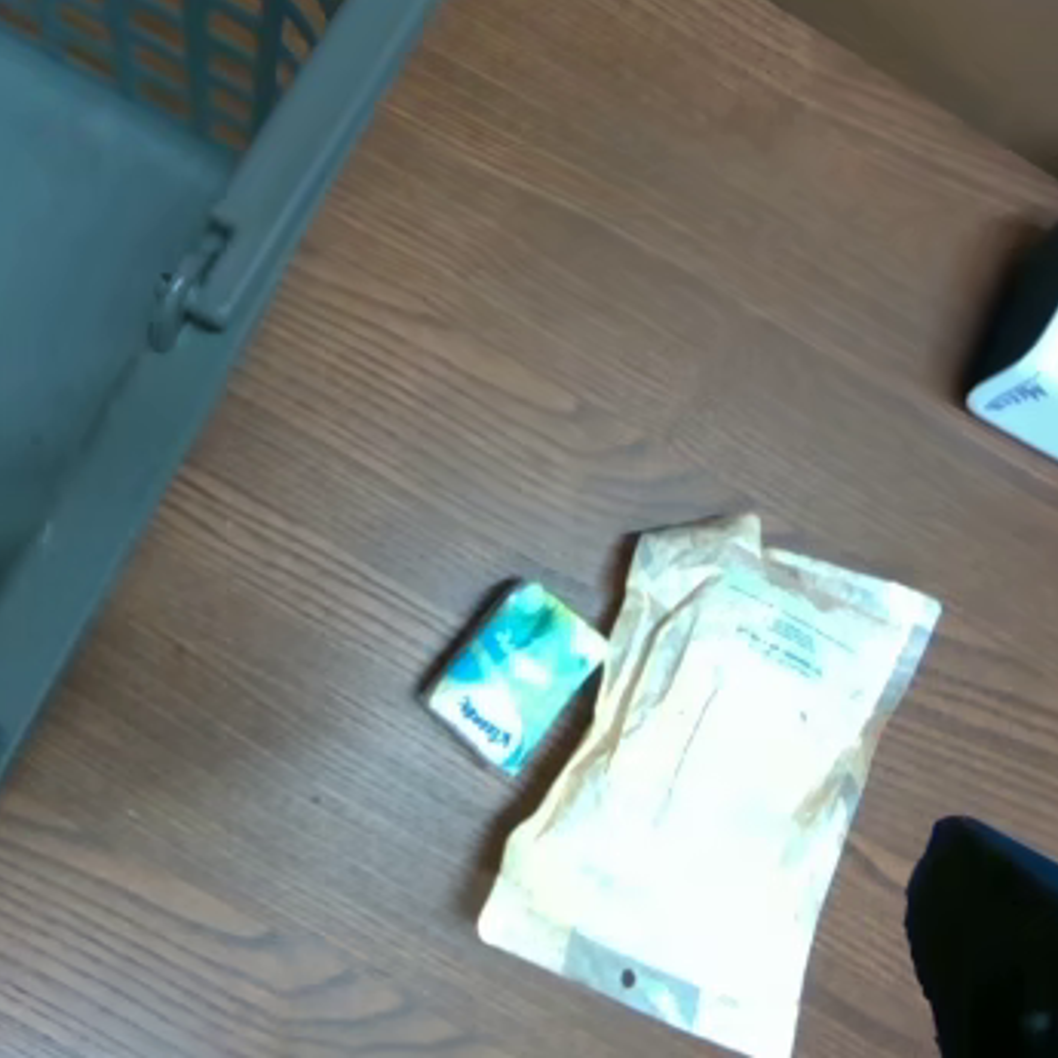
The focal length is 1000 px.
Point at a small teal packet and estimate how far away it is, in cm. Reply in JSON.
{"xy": [529, 657], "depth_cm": 44.0}
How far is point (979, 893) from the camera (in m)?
0.085
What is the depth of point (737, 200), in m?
0.518
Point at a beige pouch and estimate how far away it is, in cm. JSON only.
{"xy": [673, 857], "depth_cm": 43.6}
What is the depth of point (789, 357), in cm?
51.0
